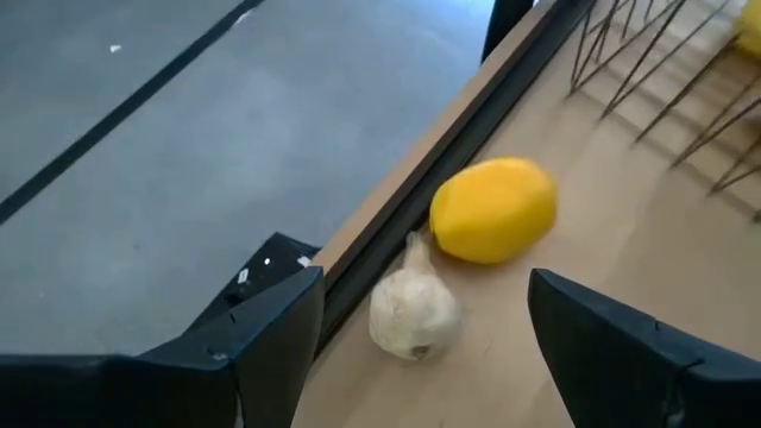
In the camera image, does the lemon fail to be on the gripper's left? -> yes
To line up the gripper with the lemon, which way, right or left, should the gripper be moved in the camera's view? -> right
